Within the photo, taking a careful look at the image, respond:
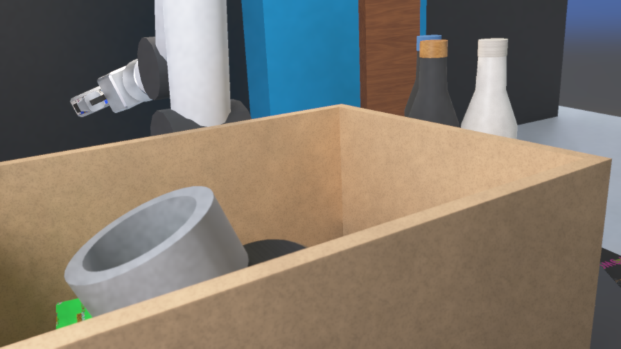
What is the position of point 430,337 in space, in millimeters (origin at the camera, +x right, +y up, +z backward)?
(66, -89, -306)

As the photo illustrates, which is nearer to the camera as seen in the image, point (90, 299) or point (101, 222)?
point (90, 299)

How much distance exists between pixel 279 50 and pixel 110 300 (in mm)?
2179

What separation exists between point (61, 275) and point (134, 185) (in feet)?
0.31

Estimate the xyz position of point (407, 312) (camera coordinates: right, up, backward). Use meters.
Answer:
(0.051, -0.072, -0.291)

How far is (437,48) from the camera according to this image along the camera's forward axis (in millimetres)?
604

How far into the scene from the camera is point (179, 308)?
0.21 m

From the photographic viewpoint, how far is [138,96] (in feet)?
2.73

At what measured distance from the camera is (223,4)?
1.840ft

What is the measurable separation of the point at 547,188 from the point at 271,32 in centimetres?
213.6

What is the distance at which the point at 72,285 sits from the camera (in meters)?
0.31

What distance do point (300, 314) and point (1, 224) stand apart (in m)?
0.30

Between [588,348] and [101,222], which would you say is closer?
[588,348]

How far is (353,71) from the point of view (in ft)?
8.40

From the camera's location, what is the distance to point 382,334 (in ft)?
0.93

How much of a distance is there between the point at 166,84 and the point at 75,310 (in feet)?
1.32

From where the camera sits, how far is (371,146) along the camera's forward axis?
56.5cm

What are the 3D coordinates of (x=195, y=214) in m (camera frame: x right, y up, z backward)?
(-0.067, -0.023, -0.326)

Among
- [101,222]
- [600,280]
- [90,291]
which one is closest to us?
[90,291]

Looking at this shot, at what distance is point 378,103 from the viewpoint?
2.18m

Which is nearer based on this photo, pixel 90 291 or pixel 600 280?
pixel 90 291

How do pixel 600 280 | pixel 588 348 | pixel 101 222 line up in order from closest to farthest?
pixel 588 348 < pixel 101 222 < pixel 600 280

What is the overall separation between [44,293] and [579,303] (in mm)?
418
